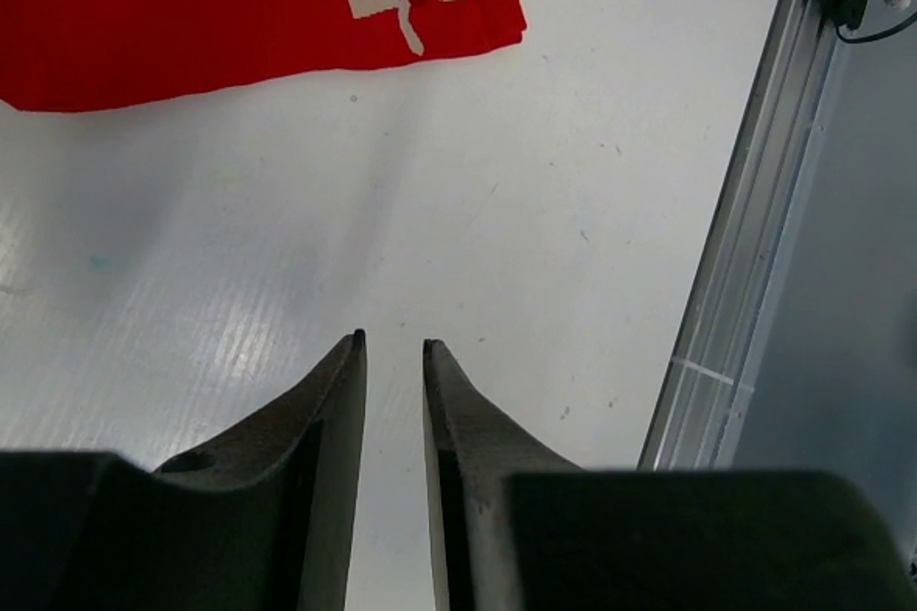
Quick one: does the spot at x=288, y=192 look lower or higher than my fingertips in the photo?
higher

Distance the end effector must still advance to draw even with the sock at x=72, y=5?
0.124 metres

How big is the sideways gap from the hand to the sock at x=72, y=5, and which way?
0.116 metres left

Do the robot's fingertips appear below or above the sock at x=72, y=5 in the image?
below

